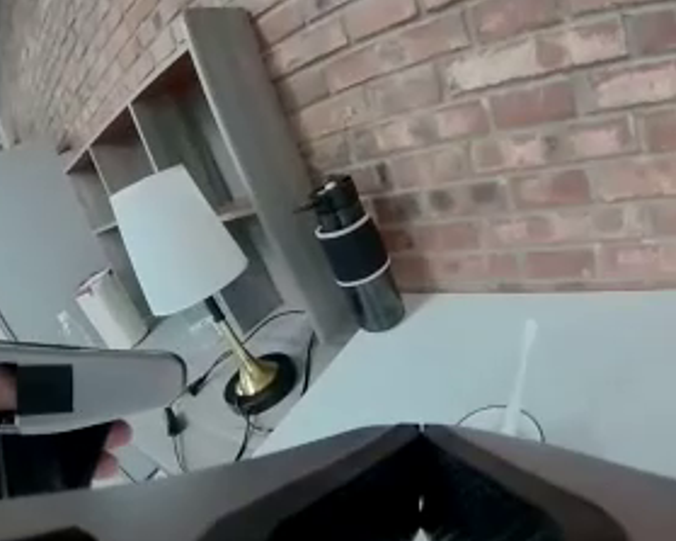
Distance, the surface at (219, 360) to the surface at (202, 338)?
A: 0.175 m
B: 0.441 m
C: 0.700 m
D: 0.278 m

A

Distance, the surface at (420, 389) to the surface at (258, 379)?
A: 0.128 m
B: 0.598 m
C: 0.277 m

C

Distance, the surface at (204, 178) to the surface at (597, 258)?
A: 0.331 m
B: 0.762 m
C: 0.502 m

B

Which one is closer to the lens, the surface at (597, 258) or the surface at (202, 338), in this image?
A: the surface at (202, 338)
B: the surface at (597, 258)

B

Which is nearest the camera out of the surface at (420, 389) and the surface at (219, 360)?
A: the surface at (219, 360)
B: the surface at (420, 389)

B

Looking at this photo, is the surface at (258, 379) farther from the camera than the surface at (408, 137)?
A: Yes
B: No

A

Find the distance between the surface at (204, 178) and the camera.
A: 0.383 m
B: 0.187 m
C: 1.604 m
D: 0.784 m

D

